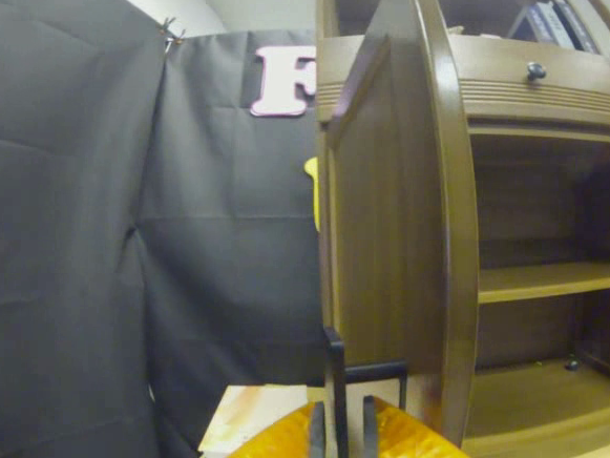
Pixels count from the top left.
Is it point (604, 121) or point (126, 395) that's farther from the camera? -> point (126, 395)
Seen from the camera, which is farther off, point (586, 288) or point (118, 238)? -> point (118, 238)
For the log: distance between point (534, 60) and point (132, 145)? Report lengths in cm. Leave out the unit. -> 110.9
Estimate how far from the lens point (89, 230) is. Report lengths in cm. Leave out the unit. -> 78.8
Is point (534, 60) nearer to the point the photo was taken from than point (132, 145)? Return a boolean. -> true
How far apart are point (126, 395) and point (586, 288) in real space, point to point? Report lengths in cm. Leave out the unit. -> 111.1
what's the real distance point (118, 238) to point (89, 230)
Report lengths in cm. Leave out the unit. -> 10.9
